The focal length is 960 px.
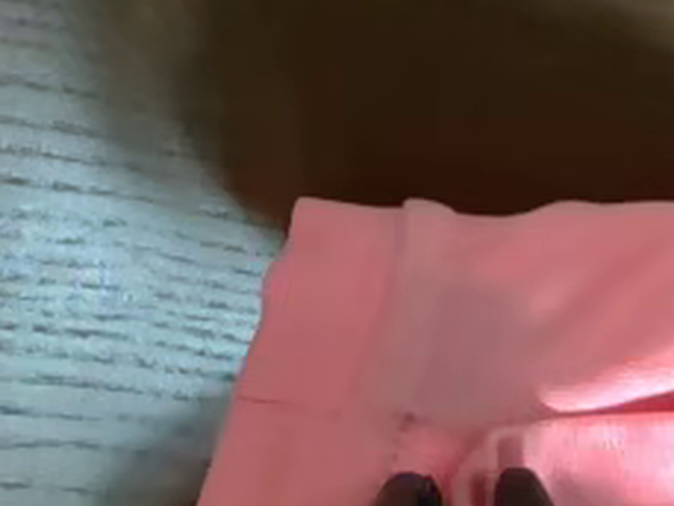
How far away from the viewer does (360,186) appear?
0.151 metres

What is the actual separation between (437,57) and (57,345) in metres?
0.074

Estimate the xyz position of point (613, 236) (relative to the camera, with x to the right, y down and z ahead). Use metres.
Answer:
(0.042, -0.002, 0.140)

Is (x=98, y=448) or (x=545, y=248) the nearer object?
(x=545, y=248)

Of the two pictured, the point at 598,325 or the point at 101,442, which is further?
the point at 101,442

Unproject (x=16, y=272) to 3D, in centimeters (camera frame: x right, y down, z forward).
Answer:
(-4.8, 0.3, 15.0)

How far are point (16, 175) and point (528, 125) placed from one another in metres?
0.077

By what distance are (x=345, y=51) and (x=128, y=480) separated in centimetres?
8.0

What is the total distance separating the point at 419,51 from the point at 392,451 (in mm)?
59

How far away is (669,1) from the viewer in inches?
5.67

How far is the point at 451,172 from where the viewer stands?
15.1 cm

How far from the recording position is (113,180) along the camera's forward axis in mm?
146

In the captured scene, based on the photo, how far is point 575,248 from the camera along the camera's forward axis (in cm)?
13.9

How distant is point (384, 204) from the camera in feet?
0.499

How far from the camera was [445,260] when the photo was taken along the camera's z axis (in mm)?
136

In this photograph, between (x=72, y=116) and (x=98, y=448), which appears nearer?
(x=72, y=116)

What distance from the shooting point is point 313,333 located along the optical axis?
0.136m

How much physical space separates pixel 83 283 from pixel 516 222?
0.066 metres

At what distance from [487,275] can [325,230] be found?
0.024 m

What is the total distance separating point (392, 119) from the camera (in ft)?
0.482

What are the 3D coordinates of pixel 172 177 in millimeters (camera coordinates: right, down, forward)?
(-24, -11, 147)
